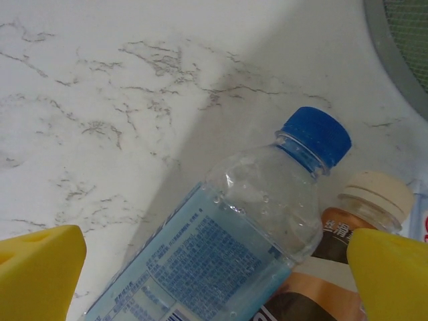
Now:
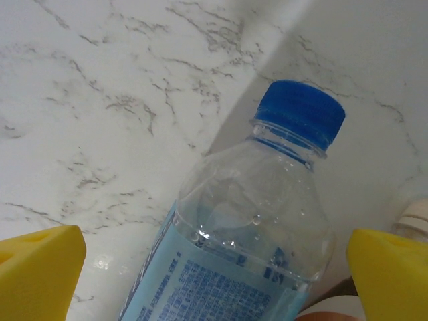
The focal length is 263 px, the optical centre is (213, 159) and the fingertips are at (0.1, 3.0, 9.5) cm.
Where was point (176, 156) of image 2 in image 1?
[141, 164]
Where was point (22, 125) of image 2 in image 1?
[19, 156]
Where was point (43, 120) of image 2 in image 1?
[35, 149]
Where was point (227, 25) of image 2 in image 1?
[168, 53]
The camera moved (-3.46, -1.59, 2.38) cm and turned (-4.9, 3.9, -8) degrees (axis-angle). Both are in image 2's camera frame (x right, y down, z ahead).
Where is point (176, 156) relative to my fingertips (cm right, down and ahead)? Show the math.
In image 1: (141, 164)
Lens distortion: small
With the camera's turn undone = (141, 164) rotated by (4.9, -3.9, 8) degrees = (123, 130)
Disparity in x = 123 - 176 = -53 px
Pixels from centre = 123 - 213 = -90 px
Depth = (focal length * move right - pixels from centre * move ahead) / disparity = (263 * (-3.46) - (-90) * 2.38) / (-53) = (-909.98 - (-214.2)) / (-53) = -695.78 / (-53) = 13.1 cm
Right of the camera = (x - centre x) * depth / focal length = (176 - 213) * 13.1 / 263 = -1.8 cm
Down from the camera = (y - centre y) * depth / focal length = (156 - 159) * 13.1 / 263 = -0.1 cm
Offset = (right, down, depth) - fingertips = (-1.8, -0.1, 13.1) - (0.1, 3.0, 9.5) = (-1.9, -3.1, 3.6) cm
Would closing now pinch that exact spot? no
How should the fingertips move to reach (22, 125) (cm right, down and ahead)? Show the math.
In image 1: (19, 156)
Lens distortion: small
With the camera's turn undone = (19, 156) rotated by (4.9, -3.9, 8) degrees = (-8, 103)
Disparity in x = -8 - 22 = -30 px
Pixels from centre = -8 - 213 = -221 px
Depth = (focal length * move right - pixels from centre * move ahead) / disparity = (263 * (-3.46) - (-221) * 2.38) / (-30) = (-909.98 - (-525.98)) / (-30) = -384 / (-30) = 12.8 cm
Right of the camera = (x - centre x) * depth / focal length = (22 - 213) * 12.8 / 263 = -9.3 cm
Down from the camera = (y - centre y) * depth / focal length = (125 - 159) * 12.8 / 263 = -1.7 cm
Offset = (right, down, depth) - fingertips = (-9.3, -1.7, 12.8) - (0.1, 3.0, 9.5) = (-9.4, -4.7, 3.3) cm
Would closing now pinch that exact spot? no
